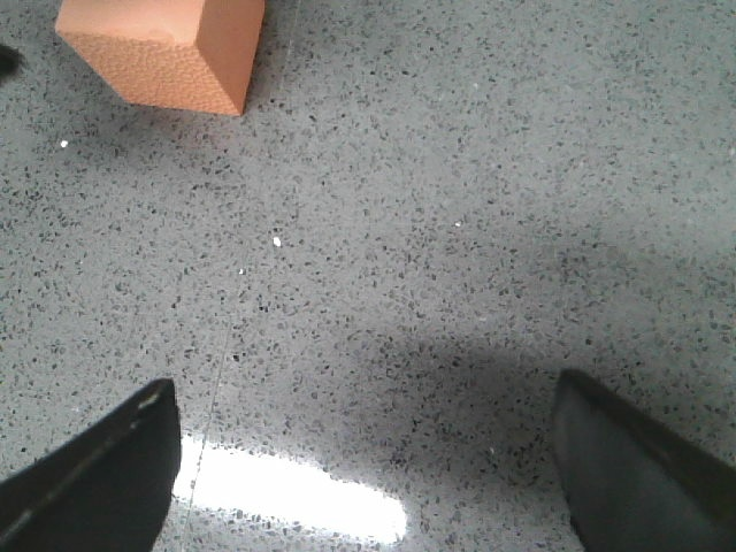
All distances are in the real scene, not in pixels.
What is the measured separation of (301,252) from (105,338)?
0.321 ft

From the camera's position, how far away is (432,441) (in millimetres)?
236

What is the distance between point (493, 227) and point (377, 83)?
0.090 meters

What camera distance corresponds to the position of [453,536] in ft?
0.748

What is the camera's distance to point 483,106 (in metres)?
0.266

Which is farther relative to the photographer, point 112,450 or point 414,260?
point 414,260

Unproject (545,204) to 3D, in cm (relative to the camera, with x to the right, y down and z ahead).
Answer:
(8.1, -2.6, 25.3)

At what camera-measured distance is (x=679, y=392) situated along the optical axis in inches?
9.09

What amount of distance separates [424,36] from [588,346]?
16.4 cm

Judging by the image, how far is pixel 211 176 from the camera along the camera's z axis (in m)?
0.273

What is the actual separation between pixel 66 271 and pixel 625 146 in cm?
26.4

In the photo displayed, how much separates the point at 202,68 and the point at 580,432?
20.6 cm

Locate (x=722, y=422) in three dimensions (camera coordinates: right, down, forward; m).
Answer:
(0.142, 0.063, 0.227)

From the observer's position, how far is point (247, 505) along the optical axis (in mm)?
238

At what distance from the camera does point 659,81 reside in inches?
10.25

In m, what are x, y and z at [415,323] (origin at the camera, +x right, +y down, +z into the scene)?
(0.022, 0.027, 0.248)

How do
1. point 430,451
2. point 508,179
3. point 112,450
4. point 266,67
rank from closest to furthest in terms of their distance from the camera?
point 112,450
point 430,451
point 508,179
point 266,67

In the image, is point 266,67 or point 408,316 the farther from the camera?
point 266,67

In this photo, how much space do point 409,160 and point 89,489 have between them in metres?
0.209

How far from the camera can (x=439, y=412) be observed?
23.9 cm

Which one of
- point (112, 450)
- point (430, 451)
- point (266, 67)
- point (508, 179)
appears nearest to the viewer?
point (112, 450)

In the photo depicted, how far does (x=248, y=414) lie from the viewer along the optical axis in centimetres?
24.6

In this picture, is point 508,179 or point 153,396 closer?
point 153,396
